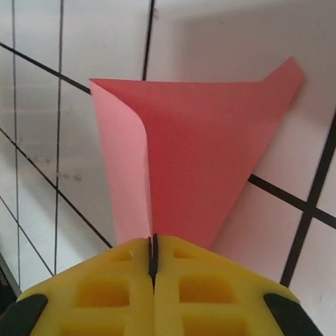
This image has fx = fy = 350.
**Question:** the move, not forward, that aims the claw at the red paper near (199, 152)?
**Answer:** 17 mm right, then 8 mm up.

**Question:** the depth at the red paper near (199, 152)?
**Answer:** 127 mm.

